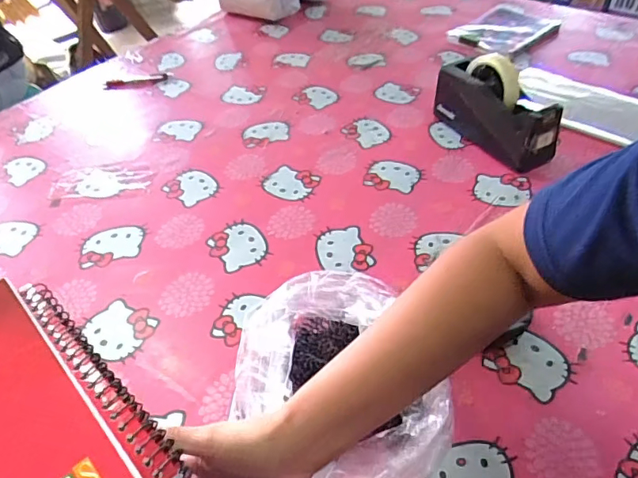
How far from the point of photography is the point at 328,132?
0.816 metres

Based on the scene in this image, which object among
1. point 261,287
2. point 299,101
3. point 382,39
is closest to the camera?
point 261,287

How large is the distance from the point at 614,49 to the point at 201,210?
0.893 meters

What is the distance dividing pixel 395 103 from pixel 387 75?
107 millimetres

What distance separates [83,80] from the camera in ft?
3.227

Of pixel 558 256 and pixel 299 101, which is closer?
pixel 558 256

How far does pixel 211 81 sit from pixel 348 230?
50.4 centimetres

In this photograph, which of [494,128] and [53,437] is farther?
[494,128]

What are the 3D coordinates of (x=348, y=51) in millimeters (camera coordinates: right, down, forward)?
(64, -405, 1035)

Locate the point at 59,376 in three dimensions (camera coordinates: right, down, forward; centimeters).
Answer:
(-10.9, 5.8, 20.1)

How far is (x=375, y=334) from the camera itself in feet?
1.142

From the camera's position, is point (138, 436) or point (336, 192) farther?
point (336, 192)

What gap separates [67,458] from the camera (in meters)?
0.177

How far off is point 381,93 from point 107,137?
0.497 m

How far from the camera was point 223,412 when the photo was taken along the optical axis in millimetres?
482

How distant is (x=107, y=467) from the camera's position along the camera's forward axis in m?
0.173

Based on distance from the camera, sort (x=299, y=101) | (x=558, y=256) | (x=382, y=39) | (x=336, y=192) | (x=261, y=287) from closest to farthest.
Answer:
(x=558, y=256) < (x=261, y=287) < (x=336, y=192) < (x=299, y=101) < (x=382, y=39)

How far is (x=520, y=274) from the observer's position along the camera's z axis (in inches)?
13.89

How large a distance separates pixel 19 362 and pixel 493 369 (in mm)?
435

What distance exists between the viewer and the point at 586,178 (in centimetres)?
31.5

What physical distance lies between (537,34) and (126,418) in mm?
1113

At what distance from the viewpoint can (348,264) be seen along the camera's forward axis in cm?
60.9

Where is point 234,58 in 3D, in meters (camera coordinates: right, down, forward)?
(-0.176, -0.376, 0.999)
